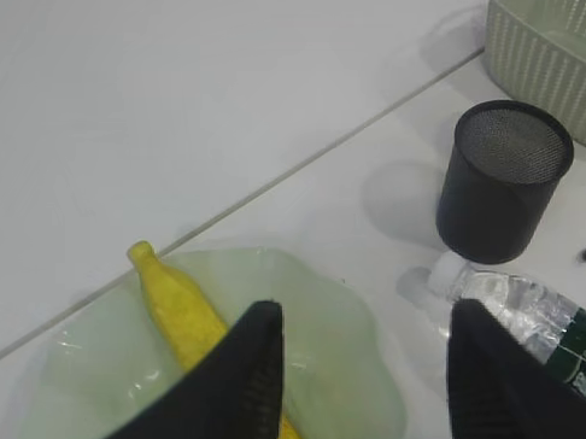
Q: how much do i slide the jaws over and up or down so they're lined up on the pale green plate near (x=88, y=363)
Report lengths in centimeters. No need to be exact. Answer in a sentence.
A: Slide 17 cm left and 16 cm down.
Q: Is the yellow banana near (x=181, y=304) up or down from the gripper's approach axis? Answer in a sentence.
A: The gripper should go down.
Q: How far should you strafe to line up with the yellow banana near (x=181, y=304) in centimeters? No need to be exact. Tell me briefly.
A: Best guess: 11 cm left.
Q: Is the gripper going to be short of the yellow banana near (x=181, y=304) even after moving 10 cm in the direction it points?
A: yes
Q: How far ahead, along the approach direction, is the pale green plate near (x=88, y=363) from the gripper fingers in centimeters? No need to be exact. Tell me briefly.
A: 21 cm or so.
